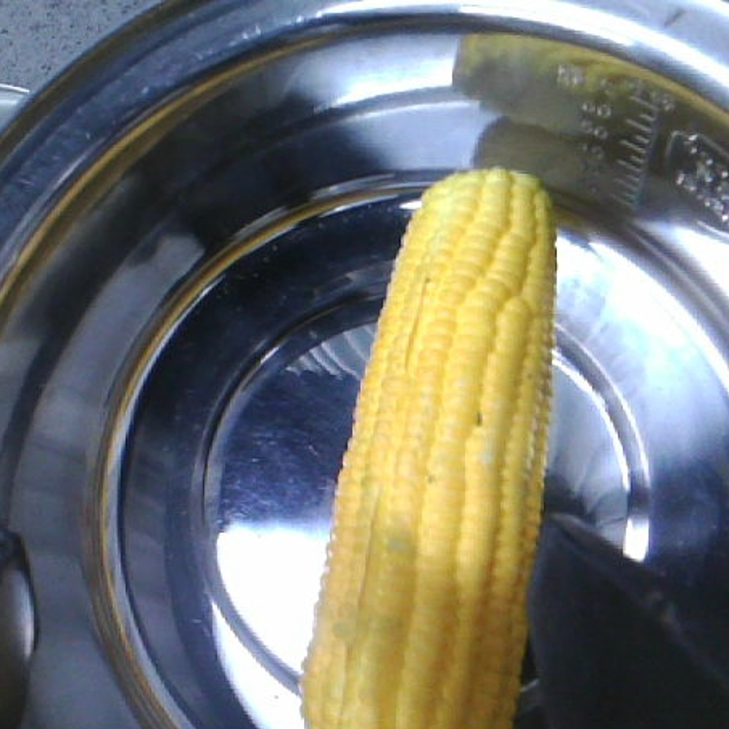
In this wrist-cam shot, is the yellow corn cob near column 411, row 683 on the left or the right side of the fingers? Right.
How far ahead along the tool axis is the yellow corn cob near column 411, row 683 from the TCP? 0.03 meters.
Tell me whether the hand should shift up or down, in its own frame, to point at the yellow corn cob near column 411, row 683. Down.
